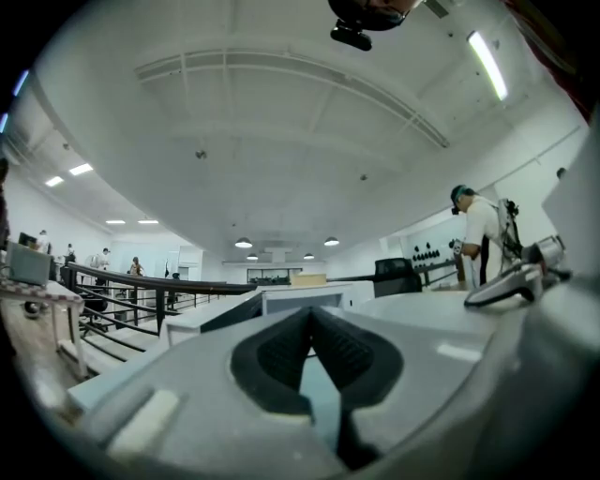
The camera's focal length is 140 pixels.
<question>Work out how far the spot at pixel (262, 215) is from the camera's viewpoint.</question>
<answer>~14.6 ft</answer>
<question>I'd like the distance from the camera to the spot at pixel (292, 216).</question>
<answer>~15.5 ft</answer>
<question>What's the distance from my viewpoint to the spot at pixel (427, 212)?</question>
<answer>~8.4 ft</answer>
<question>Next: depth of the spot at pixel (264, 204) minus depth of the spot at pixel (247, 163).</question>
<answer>~4.3 ft</answer>
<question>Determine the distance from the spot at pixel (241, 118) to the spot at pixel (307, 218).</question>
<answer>~11.7 ft</answer>
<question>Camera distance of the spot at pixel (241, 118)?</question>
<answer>~6.0 ft</answer>
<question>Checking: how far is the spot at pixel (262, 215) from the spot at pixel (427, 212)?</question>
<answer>~14.9 ft</answer>
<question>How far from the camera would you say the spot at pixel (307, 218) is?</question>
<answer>~16.2 ft</answer>
